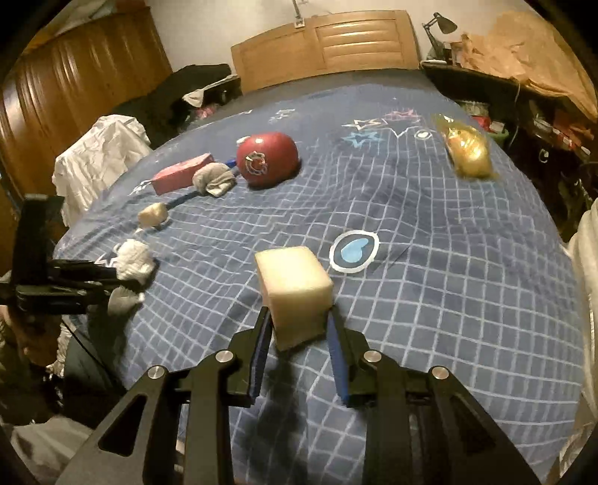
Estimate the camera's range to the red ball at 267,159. About 11.0 inches.
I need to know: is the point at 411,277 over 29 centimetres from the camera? no
